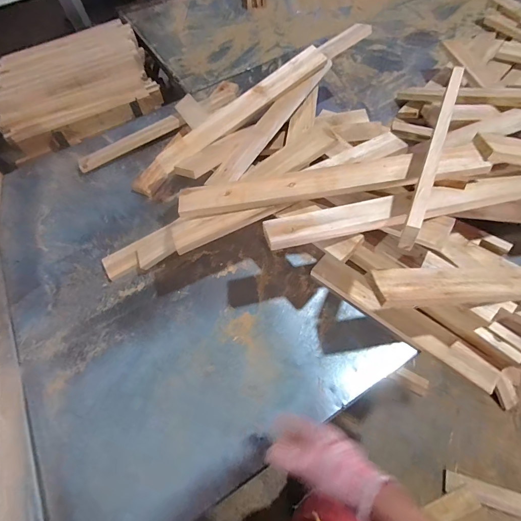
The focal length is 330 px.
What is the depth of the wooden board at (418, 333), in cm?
66.4
